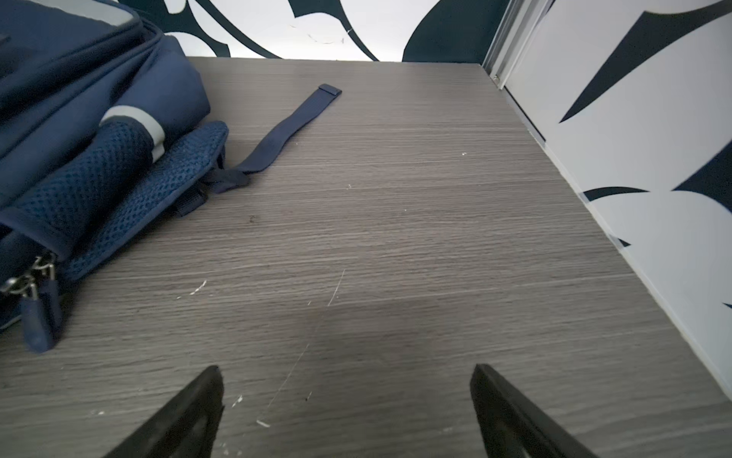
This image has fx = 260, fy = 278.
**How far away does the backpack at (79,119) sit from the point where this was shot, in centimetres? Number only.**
16.8

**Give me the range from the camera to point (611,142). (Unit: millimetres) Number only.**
276

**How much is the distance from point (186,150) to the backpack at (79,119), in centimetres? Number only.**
6.6

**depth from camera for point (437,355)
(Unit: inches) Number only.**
6.2

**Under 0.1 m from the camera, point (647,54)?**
nope

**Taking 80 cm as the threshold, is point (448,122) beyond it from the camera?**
nope

